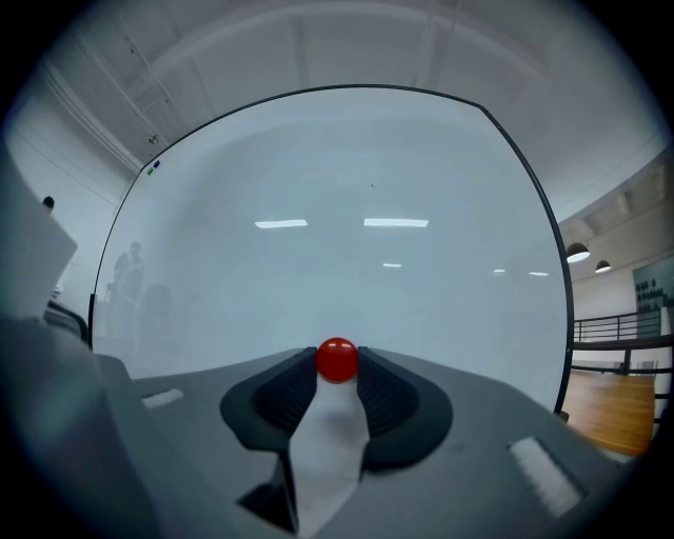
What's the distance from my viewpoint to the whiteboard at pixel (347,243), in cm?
12.7cm

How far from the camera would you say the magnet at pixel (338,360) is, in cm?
10.4cm

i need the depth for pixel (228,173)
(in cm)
17.4cm

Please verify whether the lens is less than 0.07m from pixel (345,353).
no

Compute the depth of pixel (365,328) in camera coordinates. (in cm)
11.0cm

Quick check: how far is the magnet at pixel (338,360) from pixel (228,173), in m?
0.257m

